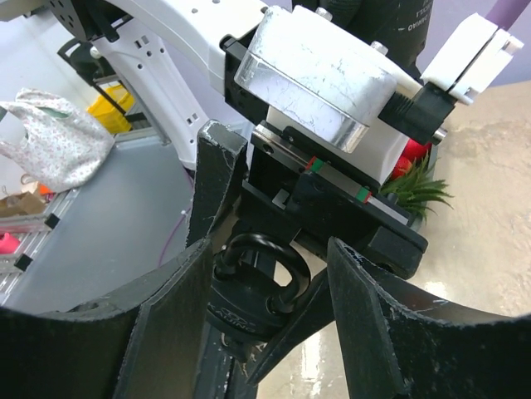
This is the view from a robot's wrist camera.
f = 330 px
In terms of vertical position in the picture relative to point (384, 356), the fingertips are further up.
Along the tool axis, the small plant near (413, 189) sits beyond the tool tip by 19.1 centimeters.
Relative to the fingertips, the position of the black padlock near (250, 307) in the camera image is lower.
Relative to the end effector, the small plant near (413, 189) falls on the right.
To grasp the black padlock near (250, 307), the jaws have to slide left.
